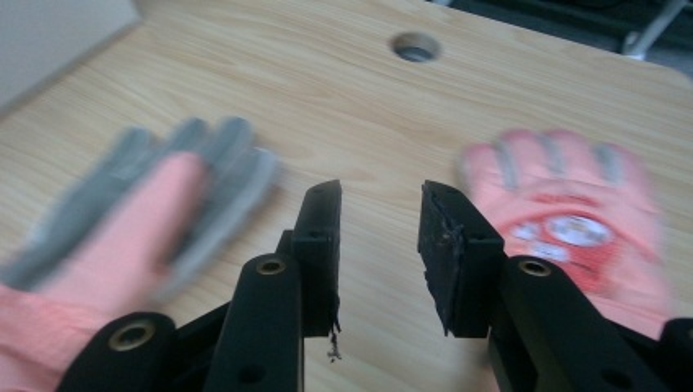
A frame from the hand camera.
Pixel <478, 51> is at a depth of 34.2cm.
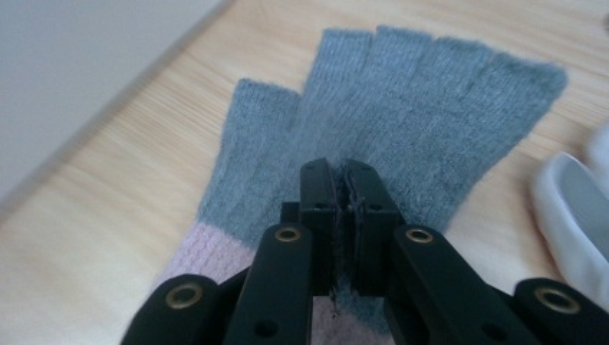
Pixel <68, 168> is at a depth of 17.1cm.
